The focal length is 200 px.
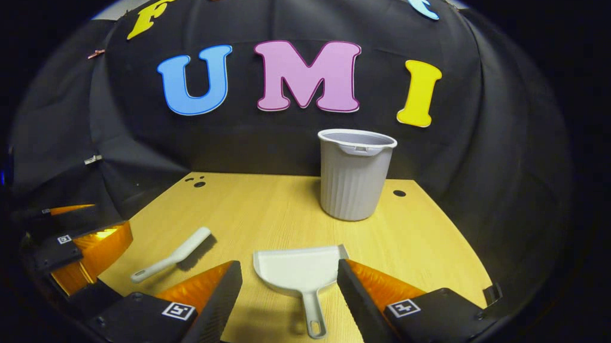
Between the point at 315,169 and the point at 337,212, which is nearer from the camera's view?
the point at 337,212

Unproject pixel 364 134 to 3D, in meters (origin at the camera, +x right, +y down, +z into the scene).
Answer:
(0.193, -0.136, 0.591)

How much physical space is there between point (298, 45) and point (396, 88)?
1.263 ft

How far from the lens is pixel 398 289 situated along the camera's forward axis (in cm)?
9.2

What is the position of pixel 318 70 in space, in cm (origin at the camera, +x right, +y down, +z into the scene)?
(5.1, -39.5, 57.5)

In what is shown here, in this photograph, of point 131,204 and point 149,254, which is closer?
point 149,254

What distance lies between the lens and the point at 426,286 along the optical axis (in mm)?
312

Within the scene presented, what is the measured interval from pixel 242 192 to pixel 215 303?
2.244 ft

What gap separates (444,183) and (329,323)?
2.936ft

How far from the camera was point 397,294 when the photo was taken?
0.283 ft

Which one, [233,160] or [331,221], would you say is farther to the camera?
[233,160]

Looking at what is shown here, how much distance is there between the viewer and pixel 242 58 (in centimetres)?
54.6

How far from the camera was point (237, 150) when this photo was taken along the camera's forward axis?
0.749 meters

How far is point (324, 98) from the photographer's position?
2.062 ft

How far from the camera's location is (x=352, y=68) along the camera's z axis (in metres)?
0.559

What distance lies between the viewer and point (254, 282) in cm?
35.4

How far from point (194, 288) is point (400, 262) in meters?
0.488

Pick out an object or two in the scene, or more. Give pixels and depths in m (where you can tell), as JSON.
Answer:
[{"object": "white dustpan", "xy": [300, 273]}, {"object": "broom", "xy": [176, 255], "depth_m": 0.319}, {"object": "ribbed grey garbage bin", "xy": [354, 174], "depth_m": 0.479}]
